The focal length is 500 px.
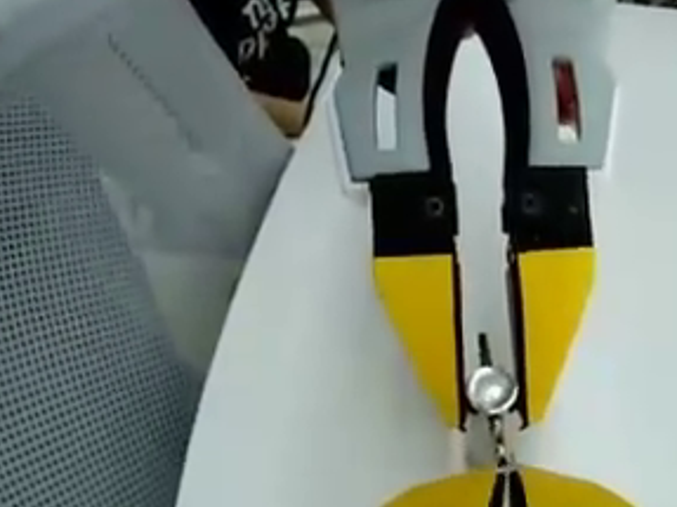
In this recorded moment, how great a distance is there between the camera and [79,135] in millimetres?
222

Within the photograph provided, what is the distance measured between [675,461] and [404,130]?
152mm

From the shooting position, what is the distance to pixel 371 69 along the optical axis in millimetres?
134

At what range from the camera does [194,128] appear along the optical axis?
0.911 feet

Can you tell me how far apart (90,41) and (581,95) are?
0.786 feet

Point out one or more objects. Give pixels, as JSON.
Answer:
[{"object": "thin cotter pin", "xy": [498, 444]}]

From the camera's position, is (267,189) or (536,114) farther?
(267,189)

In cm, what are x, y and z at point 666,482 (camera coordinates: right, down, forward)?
(11.2, 8.6, 13.9)

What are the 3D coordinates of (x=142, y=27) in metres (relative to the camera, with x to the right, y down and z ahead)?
(-0.120, -0.124, 0.252)

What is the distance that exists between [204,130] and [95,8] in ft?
0.328

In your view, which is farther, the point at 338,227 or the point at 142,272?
the point at 338,227

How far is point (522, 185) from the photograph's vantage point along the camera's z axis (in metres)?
0.121

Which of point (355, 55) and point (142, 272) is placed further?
point (142, 272)

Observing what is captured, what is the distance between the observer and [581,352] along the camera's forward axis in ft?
0.604

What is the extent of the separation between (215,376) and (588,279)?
0.168 meters

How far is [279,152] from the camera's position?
32.6cm

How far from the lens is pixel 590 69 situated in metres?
0.118

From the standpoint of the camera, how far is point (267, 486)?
180mm
